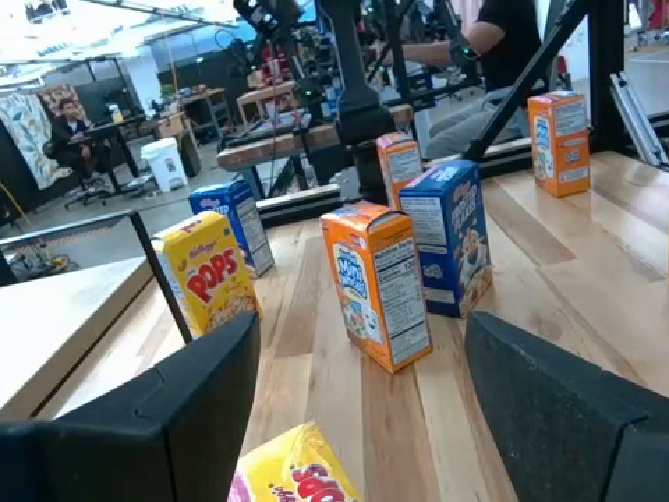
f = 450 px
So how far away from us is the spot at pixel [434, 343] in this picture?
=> 38.4 centimeters
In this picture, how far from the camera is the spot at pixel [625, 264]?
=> 41.9 centimeters
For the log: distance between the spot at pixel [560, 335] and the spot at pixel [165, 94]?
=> 476.0 centimeters
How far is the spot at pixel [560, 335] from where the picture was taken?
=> 35.4 centimeters
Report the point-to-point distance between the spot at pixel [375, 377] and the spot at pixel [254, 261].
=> 27.7 centimeters
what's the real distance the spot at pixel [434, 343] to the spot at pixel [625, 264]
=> 20.0 centimeters
